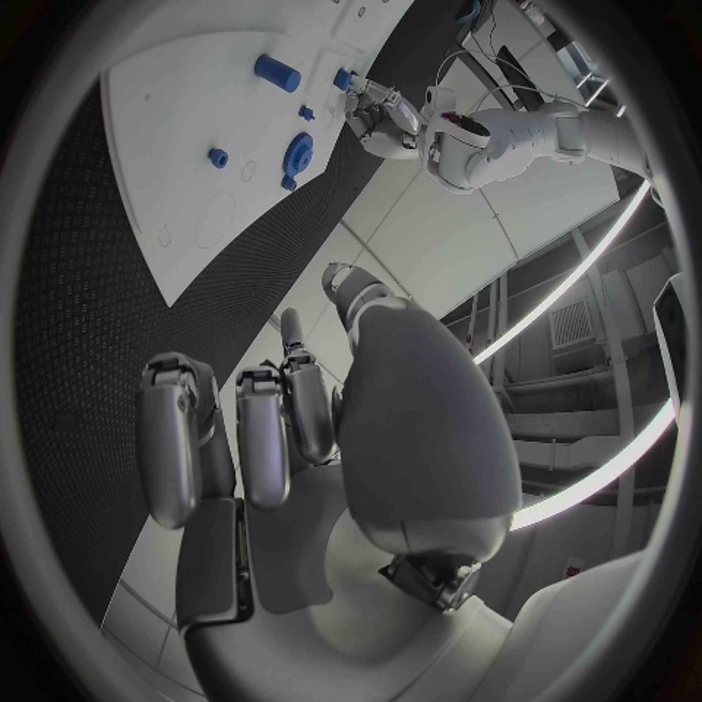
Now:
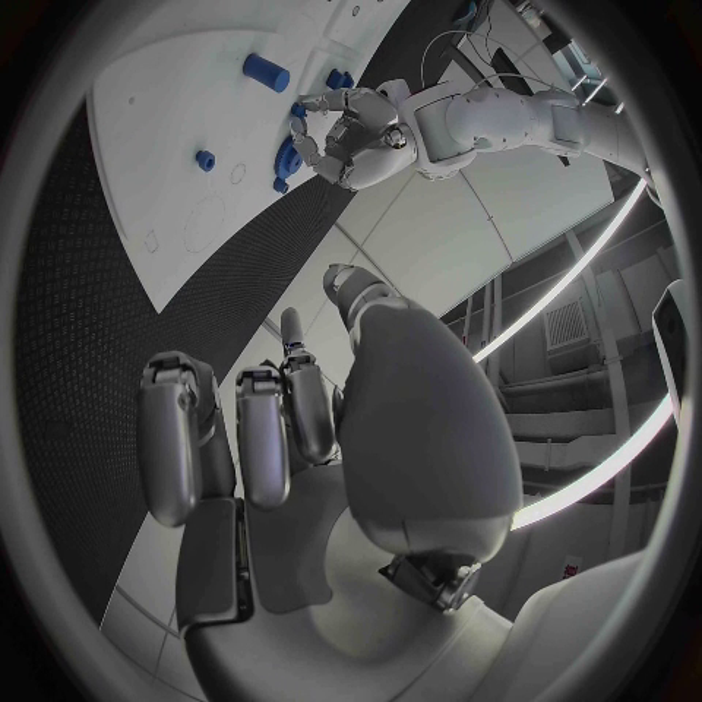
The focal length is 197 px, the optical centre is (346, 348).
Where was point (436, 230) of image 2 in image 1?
[442, 227]
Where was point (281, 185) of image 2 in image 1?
[289, 182]
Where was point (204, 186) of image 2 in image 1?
[216, 183]
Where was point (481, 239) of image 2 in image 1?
[487, 237]
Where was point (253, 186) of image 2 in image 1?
[263, 183]
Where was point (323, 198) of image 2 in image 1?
[329, 195]
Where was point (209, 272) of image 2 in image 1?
[219, 268]
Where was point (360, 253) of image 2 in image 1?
[365, 251]
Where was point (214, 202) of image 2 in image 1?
[224, 199]
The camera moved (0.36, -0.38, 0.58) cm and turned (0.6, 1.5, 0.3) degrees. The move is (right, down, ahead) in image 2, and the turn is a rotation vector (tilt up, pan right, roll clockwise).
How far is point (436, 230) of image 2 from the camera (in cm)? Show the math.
In image 1: (442, 227)
Lens distortion: too large to triangulate
Estimated depth ≈ 115.0 cm
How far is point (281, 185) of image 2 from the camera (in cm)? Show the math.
In image 1: (289, 182)
Lens distortion: too large to triangulate
Estimated depth ≈ 26.8 cm
